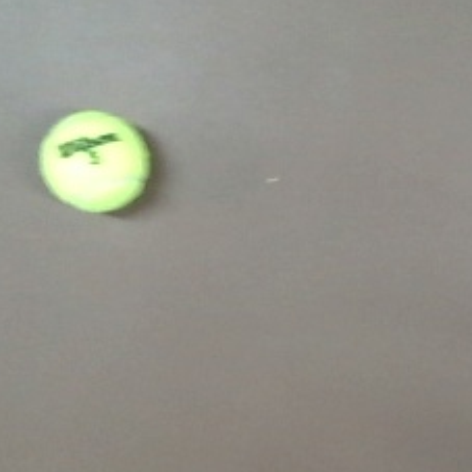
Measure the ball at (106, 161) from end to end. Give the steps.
Actual size ~ 7.3 cm
Endpoints: (40, 161), (150, 161)
Apparent size = 150 - 40 = 110 px
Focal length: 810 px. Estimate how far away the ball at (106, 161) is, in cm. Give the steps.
Distance = focal length * actual size / apparent size = 810 * 7.3 / 110 = 53.8 cm
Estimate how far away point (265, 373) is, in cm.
61.7
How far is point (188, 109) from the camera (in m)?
0.586
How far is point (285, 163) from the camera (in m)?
0.594
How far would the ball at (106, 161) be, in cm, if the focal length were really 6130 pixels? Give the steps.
Distance = focal length * actual size / apparent size = 6130 * 7.3 / 110 = 406.8 cm
